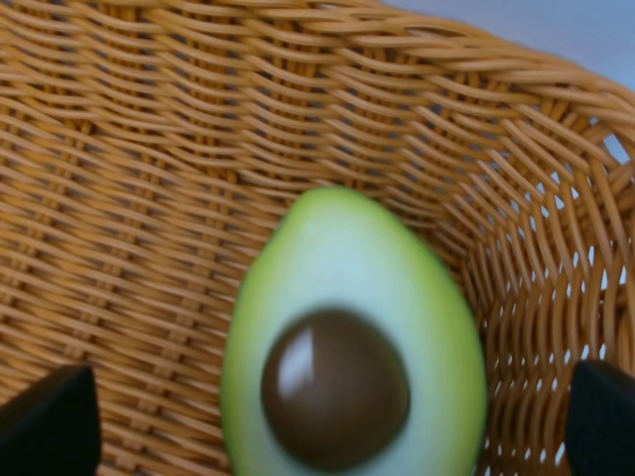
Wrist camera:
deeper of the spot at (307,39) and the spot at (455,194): The spot at (455,194)
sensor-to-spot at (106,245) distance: 18.4 centimeters
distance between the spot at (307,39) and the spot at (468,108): 4.4 centimeters
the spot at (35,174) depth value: 18.7 centimeters
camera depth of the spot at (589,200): 14.9 centimeters
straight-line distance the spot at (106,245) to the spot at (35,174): 3.2 centimeters
